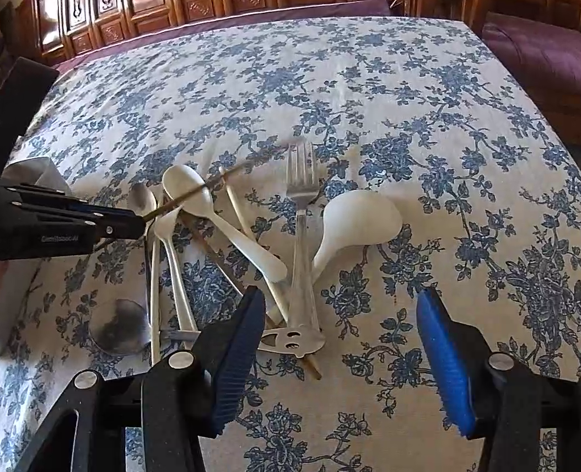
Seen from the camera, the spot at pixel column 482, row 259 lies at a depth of 20.6 cm.
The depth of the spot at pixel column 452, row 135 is 29.1 cm.
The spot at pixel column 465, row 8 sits 62.5 cm from the camera.
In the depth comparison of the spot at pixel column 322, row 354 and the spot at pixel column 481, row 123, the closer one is the spot at pixel column 322, row 354.
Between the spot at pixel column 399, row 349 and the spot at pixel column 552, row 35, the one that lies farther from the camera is the spot at pixel column 552, row 35.
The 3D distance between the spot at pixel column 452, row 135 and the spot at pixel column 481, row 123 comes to 4.5 cm.
